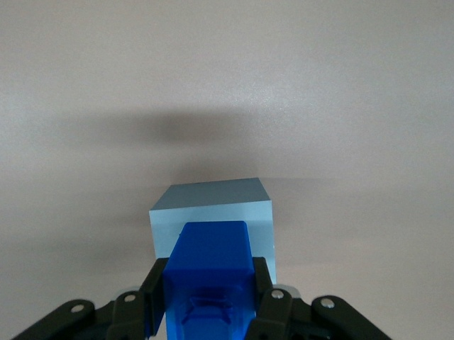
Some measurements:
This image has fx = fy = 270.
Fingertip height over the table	12.7 cm.
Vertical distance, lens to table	27.0 cm.
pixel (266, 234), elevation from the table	7.8 cm.
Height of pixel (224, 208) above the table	7.8 cm.
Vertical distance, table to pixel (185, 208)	7.8 cm.
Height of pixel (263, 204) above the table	7.8 cm.
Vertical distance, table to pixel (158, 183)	0.0 cm.
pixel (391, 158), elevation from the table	0.0 cm.
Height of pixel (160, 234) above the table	7.7 cm.
